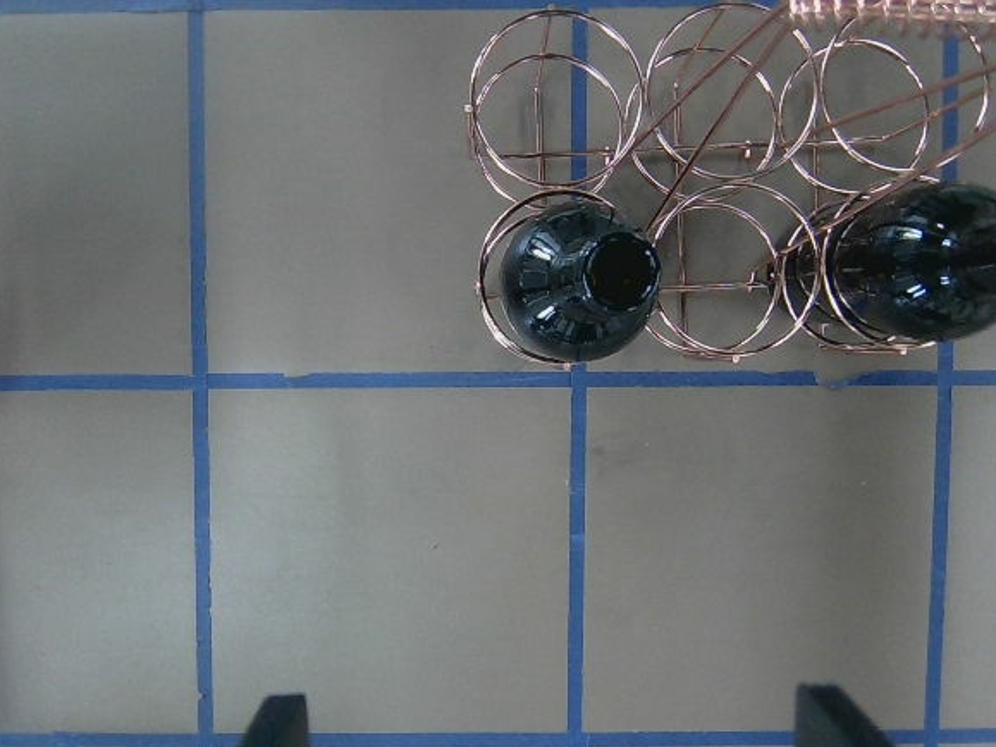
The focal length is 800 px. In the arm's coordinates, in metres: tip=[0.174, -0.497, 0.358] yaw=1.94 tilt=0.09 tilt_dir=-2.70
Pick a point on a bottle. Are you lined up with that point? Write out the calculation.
Bottle: pixel (580, 271)
Spot straight below the gripper: (511, 501)
Gap right in the image ≈ 0.019 m
Gap up in the image ≈ 0.104 m
Image right, in the arm's axes = (cos(yaw), sin(yaw)) = (cos(1.94), sin(1.94)) = (-0.361, 0.933)
Image up, in the arm's axes = (-sin(yaw), cos(yaw)) = (-0.933, -0.361)
Move = gap right × image right + gap up × image up = 0.019 × (-0.361, 0.933) + 0.104 × (-0.933, -0.361) = (-0.104, -0.020) m
Target = tip + move = (0.174, -0.497) + (-0.104, -0.020) = (0.070, -0.517) m
Length of the move = √((-0.104)² + (-0.020)²) = 0.106 m
Lined up (within 0.02 m)? 0.106 ≥ 0.02, so no
